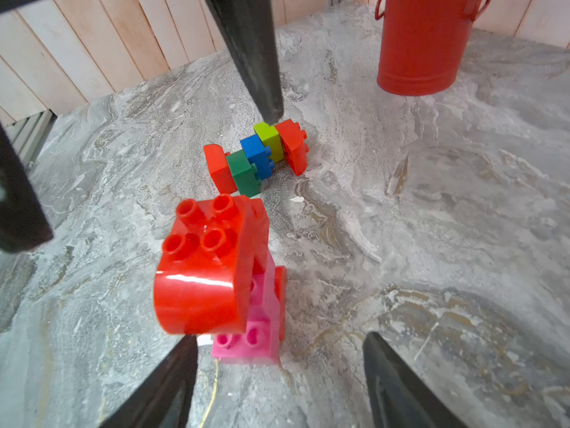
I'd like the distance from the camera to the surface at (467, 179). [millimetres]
Roughly 205 millimetres.
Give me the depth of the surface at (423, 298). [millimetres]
Estimated at 158 millimetres.
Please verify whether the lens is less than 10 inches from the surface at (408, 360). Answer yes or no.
Yes.
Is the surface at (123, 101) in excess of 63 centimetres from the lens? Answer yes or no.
No.
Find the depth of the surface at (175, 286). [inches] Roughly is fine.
About 3 inches.
